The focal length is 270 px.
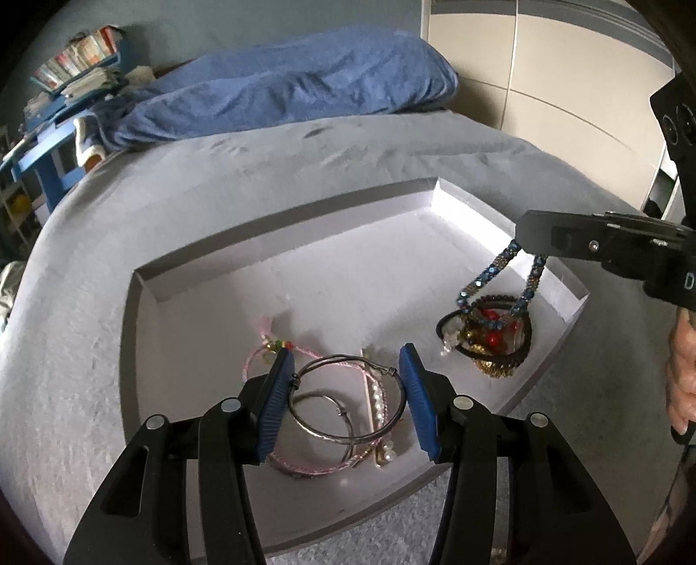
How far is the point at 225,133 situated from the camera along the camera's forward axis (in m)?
0.66

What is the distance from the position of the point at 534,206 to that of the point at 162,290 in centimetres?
44.6

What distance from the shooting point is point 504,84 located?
947 mm

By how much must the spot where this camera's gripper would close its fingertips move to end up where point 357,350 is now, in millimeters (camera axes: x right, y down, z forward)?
(5, 2, 24)

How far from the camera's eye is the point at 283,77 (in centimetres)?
65.4

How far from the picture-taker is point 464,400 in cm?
7.7

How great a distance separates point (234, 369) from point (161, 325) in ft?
0.24

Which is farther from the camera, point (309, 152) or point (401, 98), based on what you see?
point (401, 98)

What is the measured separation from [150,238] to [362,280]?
9.88 inches

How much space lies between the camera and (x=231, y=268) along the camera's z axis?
0.20m

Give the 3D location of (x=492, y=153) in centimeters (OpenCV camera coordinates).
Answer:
(31.6, -29.3, 47.5)

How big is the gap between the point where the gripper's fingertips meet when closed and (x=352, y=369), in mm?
20

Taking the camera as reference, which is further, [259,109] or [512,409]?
[259,109]

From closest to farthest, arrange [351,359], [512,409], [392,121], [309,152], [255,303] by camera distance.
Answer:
[512,409] → [351,359] → [255,303] → [309,152] → [392,121]

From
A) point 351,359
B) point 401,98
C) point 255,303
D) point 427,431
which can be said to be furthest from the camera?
point 401,98

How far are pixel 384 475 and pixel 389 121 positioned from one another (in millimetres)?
768

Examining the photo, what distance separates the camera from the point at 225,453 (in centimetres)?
5.4

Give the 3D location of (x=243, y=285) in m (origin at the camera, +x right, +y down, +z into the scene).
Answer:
(-0.078, -0.001, 0.189)

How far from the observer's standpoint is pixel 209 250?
0.584ft

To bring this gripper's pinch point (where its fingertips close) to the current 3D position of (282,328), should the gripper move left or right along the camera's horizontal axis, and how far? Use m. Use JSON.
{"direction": "left", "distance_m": 0.041}

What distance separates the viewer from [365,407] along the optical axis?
130mm

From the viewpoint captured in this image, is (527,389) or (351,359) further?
(351,359)

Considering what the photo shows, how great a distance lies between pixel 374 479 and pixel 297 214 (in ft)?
0.61

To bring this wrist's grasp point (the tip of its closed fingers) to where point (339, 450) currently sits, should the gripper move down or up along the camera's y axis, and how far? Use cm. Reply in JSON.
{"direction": "down", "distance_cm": 4.5}

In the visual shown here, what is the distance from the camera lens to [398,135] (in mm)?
513

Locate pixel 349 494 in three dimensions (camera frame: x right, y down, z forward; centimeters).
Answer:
(0.1, 9.6, 9.7)

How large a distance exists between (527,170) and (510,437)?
1.799 feet
